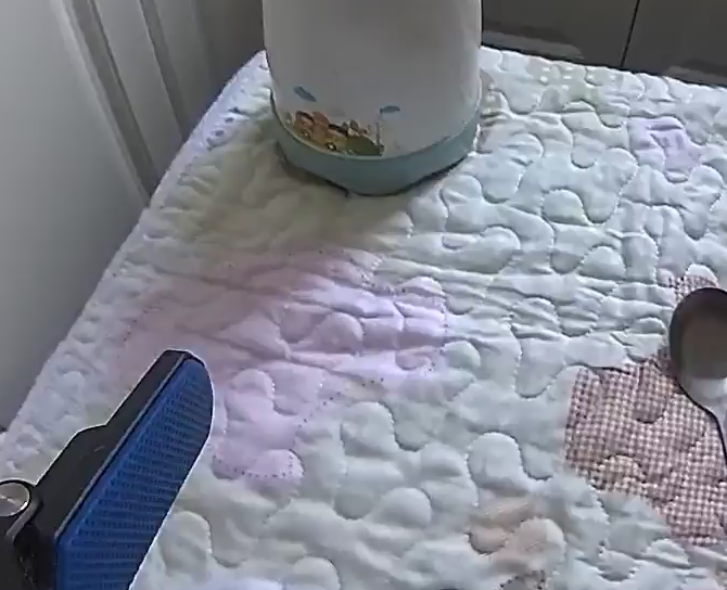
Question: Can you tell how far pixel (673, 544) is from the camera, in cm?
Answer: About 21.7 centimeters

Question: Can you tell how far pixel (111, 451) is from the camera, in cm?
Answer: About 9.0 centimeters

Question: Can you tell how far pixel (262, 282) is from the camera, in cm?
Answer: About 29.0 centimeters

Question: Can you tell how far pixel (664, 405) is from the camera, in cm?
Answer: About 24.6 centimeters

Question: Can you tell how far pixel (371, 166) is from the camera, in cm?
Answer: About 30.1 centimeters

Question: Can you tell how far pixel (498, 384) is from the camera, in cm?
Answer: About 25.8 centimeters

